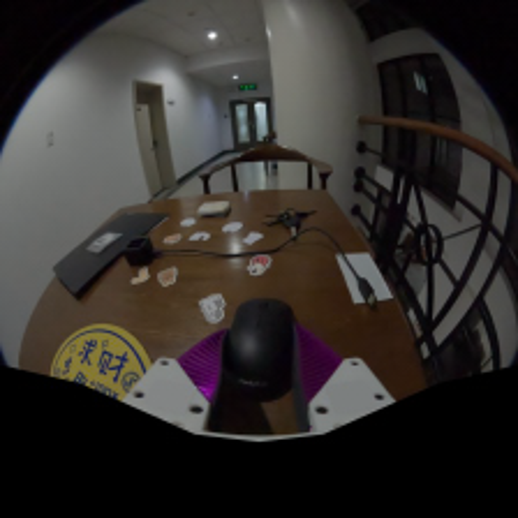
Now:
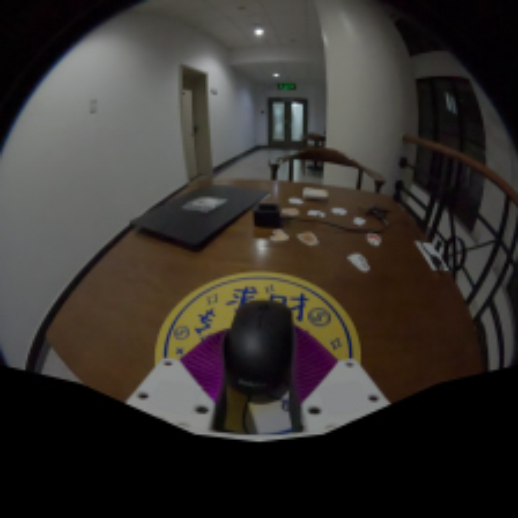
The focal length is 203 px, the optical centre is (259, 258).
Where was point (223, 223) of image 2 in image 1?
[102, 265]
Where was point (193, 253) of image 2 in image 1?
[77, 301]
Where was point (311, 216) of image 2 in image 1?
[192, 241]
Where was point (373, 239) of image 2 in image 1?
[258, 264]
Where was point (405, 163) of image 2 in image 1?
[364, 147]
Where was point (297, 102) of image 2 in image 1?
[259, 102]
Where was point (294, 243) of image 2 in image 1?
[151, 285]
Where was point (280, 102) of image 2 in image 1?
[243, 104]
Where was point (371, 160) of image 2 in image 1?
[323, 151]
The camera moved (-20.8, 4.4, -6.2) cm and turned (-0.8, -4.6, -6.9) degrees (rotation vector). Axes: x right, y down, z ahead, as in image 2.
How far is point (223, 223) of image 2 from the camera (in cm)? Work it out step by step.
Match in image 1: (102, 265)
Lens distortion: too large to triangulate
Estimated depth ≈ 38.9 cm
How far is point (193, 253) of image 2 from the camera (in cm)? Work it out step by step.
Match in image 1: (77, 301)
Lens distortion: too large to triangulate
Estimated depth ≈ 33.1 cm
